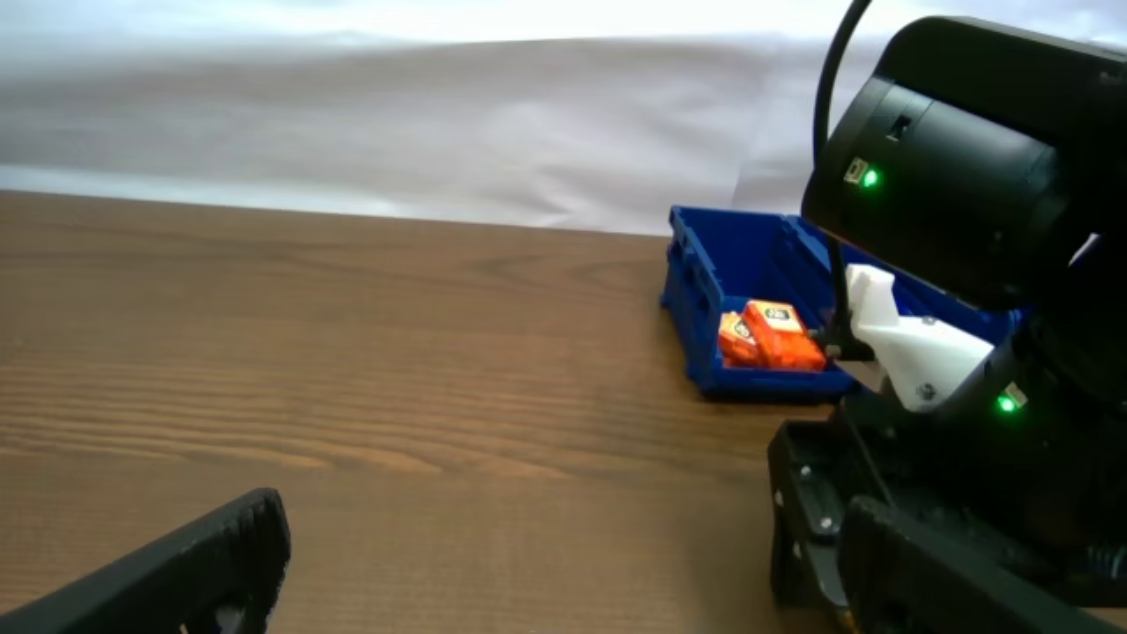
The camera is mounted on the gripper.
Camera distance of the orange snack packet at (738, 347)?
0.39 m.

